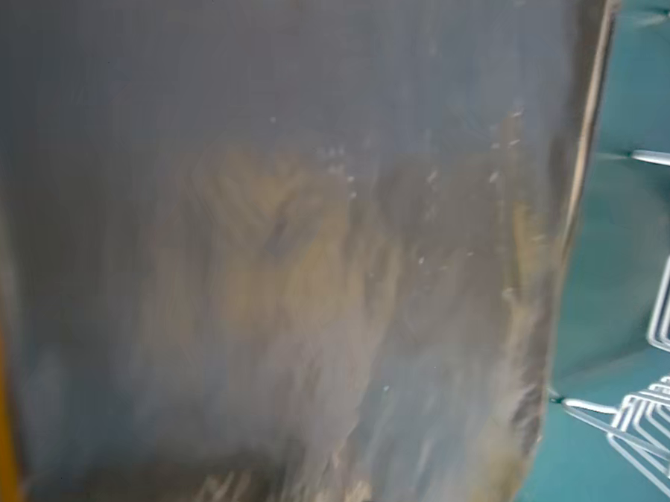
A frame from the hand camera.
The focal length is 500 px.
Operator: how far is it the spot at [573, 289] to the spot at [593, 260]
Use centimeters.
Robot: 2.5 centimeters
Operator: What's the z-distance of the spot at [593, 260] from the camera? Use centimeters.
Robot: 33.0 centimeters
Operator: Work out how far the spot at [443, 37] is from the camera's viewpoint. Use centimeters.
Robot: 12.5 centimeters
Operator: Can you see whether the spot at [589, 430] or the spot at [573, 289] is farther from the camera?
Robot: the spot at [589, 430]
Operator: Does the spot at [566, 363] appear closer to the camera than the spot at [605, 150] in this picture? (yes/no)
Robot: no
